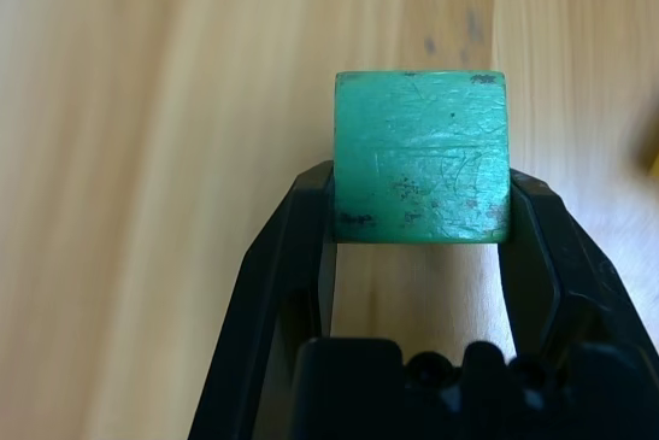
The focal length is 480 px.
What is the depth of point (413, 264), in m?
0.171
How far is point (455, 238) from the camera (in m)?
0.104
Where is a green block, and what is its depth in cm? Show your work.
Location: (418, 158)
Endpoints: (334, 156), (509, 156)
Span in the image = 509 - 334 = 175 px
True span: about 3.9 cm
Depth = focal length * true span / span in the image = 480 * 3.9 / 175 = 10.7 cm
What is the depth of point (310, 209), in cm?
9.3
